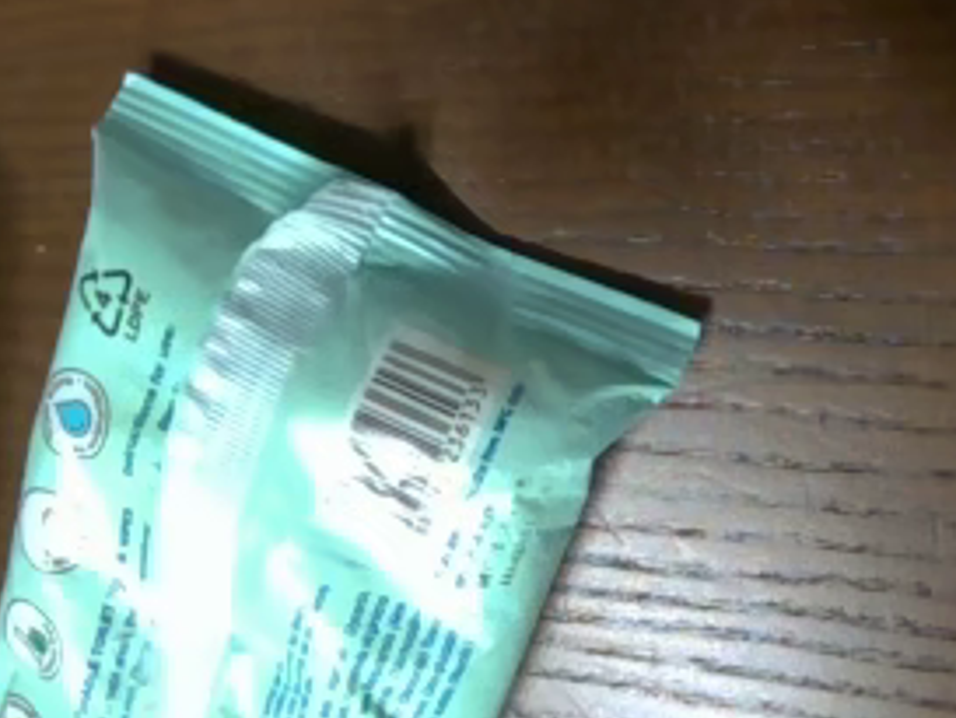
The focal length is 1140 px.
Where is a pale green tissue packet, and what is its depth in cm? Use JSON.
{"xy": [341, 394], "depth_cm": 14.1}
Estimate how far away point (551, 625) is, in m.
0.16
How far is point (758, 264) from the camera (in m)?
0.13
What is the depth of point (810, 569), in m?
0.14
